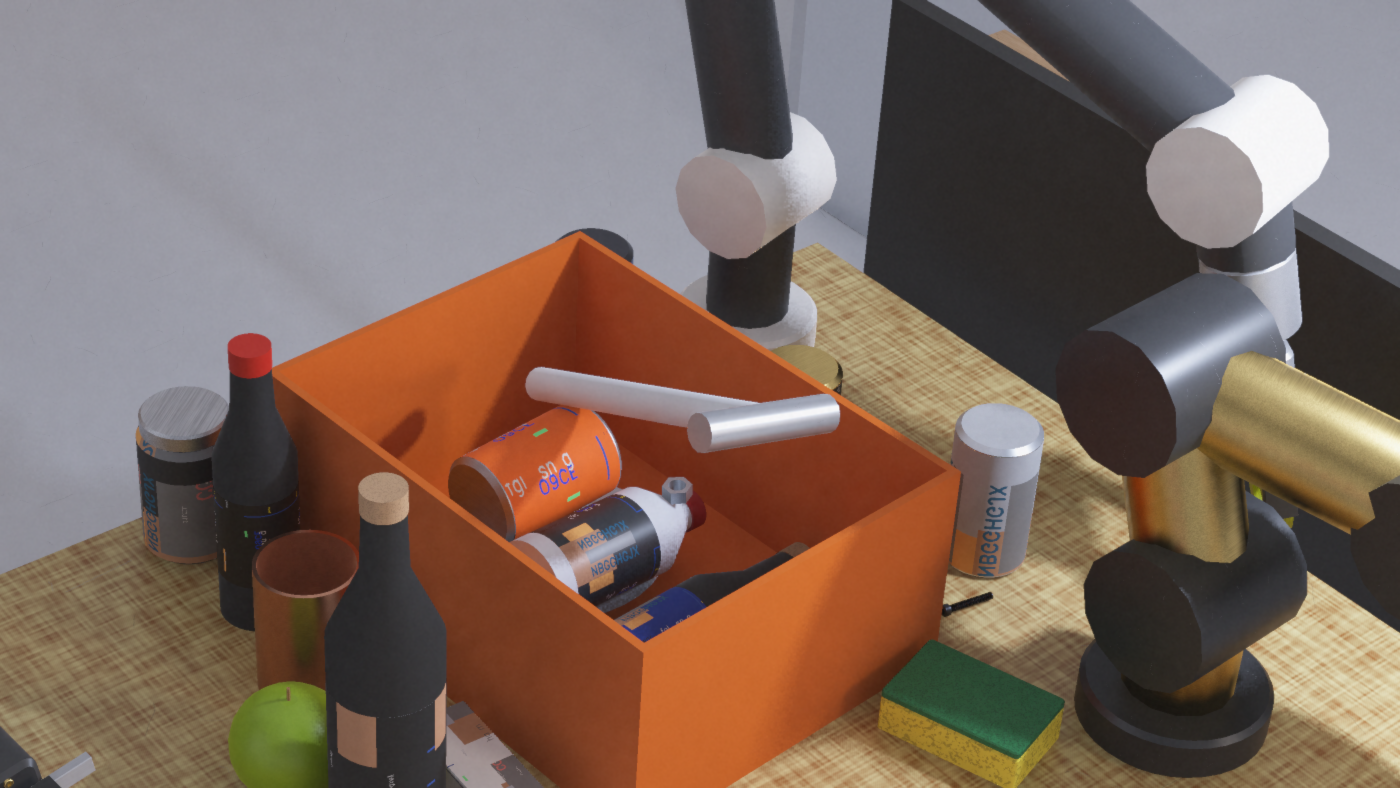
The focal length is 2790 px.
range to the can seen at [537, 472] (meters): 1.99
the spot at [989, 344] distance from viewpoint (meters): 2.47
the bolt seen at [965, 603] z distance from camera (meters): 2.08
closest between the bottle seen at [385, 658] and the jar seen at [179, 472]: bottle
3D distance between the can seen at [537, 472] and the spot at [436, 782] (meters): 0.28
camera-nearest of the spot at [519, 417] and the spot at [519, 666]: spot at [519, 666]
